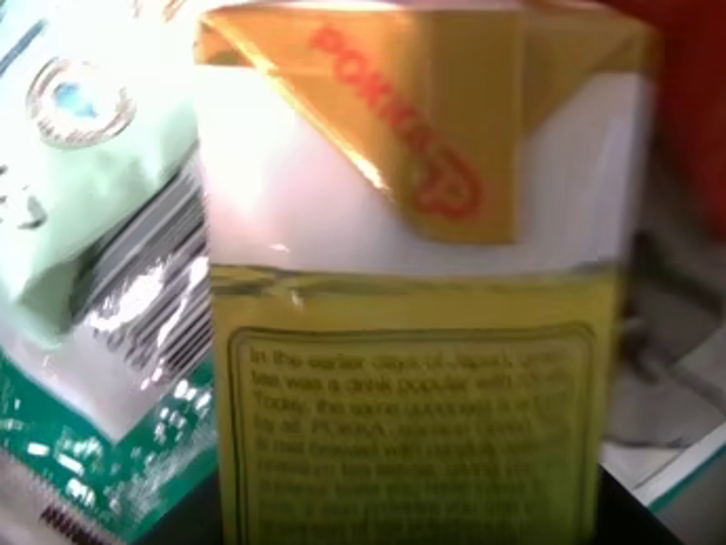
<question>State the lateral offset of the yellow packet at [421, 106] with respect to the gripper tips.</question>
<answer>right 0.003 m</answer>
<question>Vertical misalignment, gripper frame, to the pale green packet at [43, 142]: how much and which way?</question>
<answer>up 0.042 m</answer>
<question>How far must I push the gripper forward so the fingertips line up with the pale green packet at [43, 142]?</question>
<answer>0.020 m</answer>
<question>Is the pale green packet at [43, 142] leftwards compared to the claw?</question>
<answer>yes</answer>
